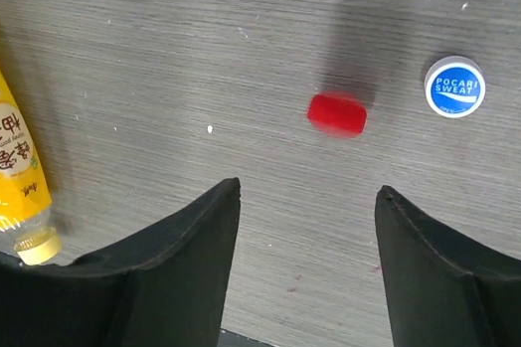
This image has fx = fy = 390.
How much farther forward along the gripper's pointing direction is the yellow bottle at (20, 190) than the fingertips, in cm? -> About 8.0 centimetres
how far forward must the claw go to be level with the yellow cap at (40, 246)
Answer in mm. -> About 59 millimetres
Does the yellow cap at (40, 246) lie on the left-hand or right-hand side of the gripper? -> Left
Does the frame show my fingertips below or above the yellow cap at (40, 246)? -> Above
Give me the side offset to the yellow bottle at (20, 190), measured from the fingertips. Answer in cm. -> Left: 22.1 centimetres
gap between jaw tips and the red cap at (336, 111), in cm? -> About 7.7 centimetres
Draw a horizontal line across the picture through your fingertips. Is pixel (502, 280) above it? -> No
